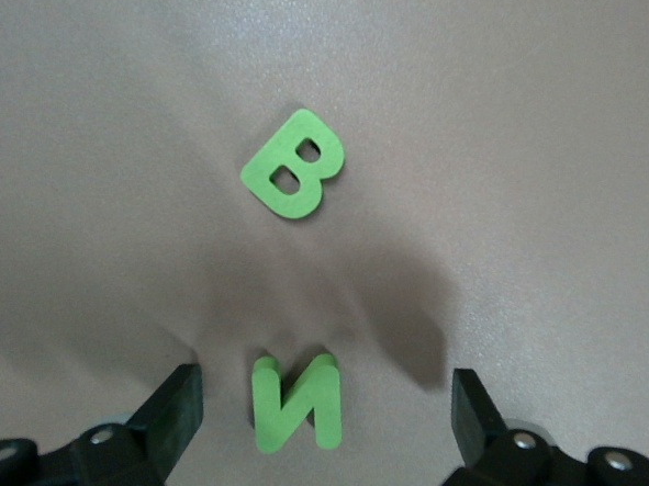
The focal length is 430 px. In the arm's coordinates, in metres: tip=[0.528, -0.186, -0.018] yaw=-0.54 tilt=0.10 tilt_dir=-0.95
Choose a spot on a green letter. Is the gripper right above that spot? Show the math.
Green letter: pixel (315, 390)
Spot straight below the gripper: (328, 388)
Error right in the picture ≈ -0.004 m
Error up in the picture ≈ 0.010 m
Picture right, in the arm's axes = (cos(yaw), sin(yaw)) = (cos(-0.54), sin(-0.54)) = (0.858, -0.514)
Picture up, in the arm's axes = (-sin(yaw), cos(yaw)) = (0.514, 0.858)
Move = error right × picture right + error up × picture up = -0.004 × (0.858, -0.514) + 0.010 × (0.514, 0.858) = (0.002, 0.011) m
Target = tip + move = (0.528, -0.186) + (0.002, 0.011) = (0.530, -0.175) m
Distance to move = √(0.002² + 0.011²) = 0.011 m
Lined up (within 0.02 m)? 0.011 < 0.02, so yes
